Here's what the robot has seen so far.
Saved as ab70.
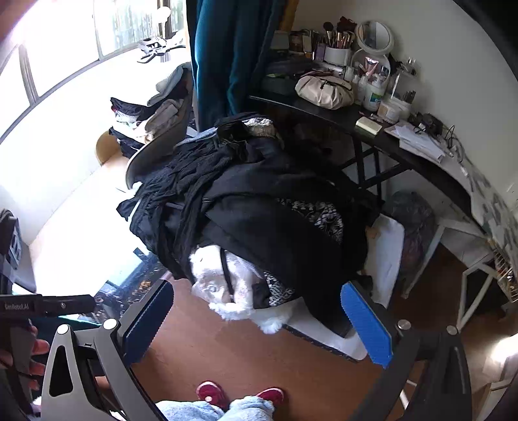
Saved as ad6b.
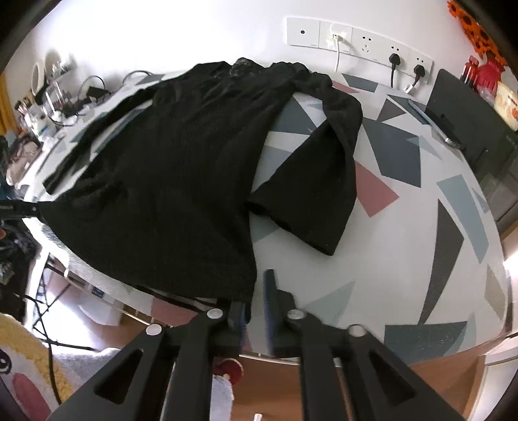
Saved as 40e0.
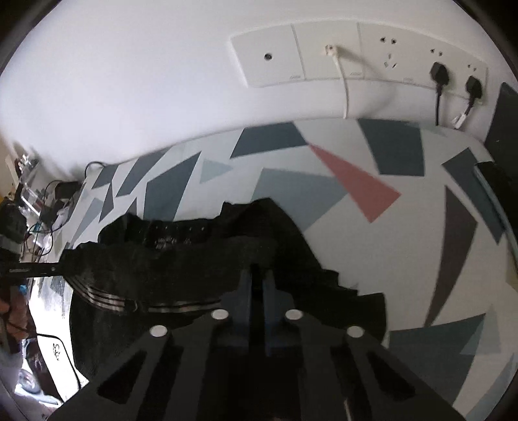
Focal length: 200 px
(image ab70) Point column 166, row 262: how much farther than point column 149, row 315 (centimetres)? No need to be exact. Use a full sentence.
Along the optical axis, point column 166, row 262 is offset behind point column 149, row 315 by 45 centimetres.
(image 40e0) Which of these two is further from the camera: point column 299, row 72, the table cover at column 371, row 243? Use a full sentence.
Between point column 299, row 72 and the table cover at column 371, row 243, the more distant from the lens is point column 299, row 72.
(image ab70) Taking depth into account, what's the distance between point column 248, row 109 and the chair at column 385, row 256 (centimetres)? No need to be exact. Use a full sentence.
Point column 248, row 109 and the chair at column 385, row 256 sit about 76 centimetres from each other.
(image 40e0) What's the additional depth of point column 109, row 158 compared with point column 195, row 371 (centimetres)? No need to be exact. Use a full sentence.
The depth gap between point column 195, row 371 and the farther point column 109, row 158 is 37 centimetres.
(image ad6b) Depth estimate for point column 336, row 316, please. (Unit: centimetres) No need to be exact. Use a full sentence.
Seen from the camera, point column 336, row 316 lies at a depth of 11 centimetres.
